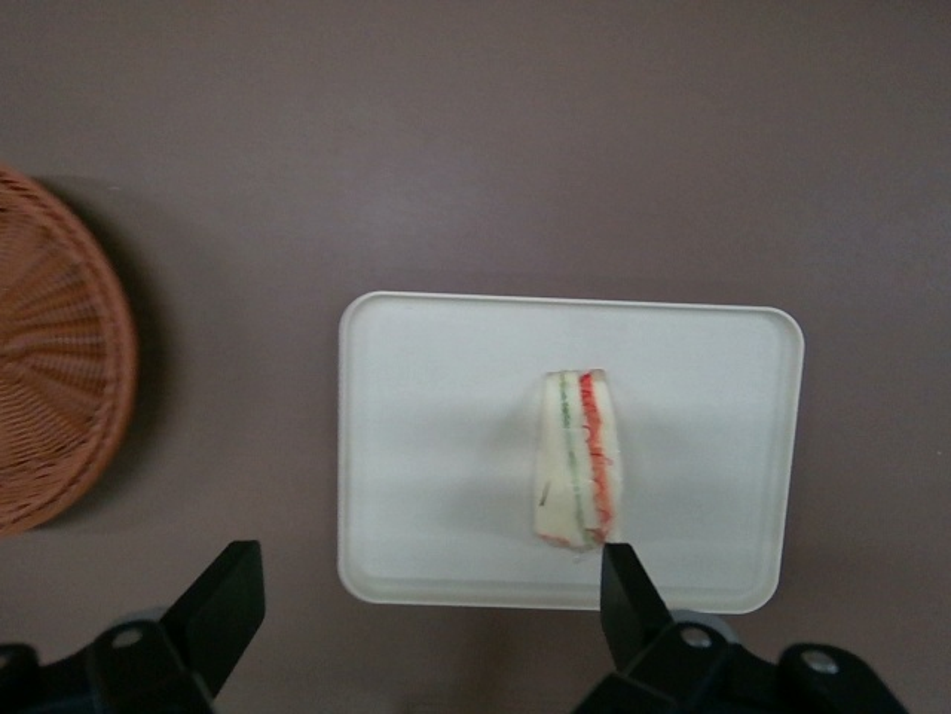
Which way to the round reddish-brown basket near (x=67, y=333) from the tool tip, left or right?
left

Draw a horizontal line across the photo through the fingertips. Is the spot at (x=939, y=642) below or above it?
below

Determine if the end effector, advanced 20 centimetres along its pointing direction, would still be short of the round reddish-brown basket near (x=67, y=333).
yep

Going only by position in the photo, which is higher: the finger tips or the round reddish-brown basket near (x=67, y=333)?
the round reddish-brown basket near (x=67, y=333)

